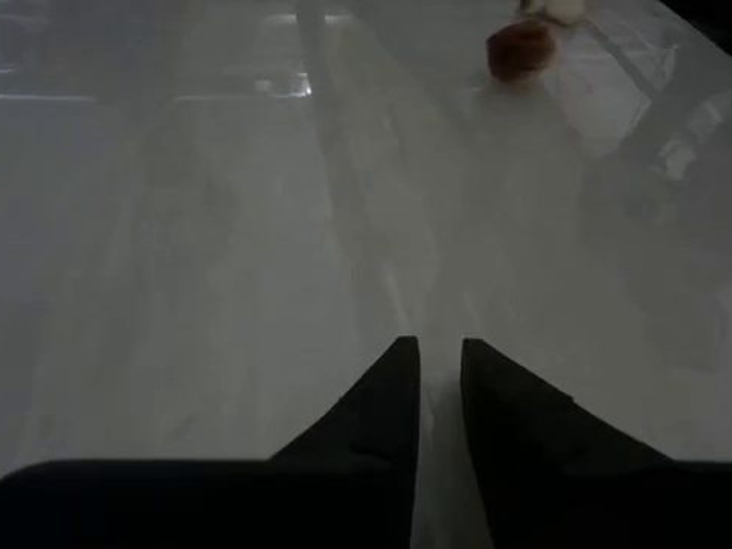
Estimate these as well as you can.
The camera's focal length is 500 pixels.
Please report the distance between the lens and point 293,67. Use centimeters. Answer: 19.3 centimetres.
What distance separates point 651,359 from the camera (centimeters)? Answer: 12.3 centimetres.
checking depth order, point 453,171 or point 244,394 nearer the camera? Answer: Point 244,394.
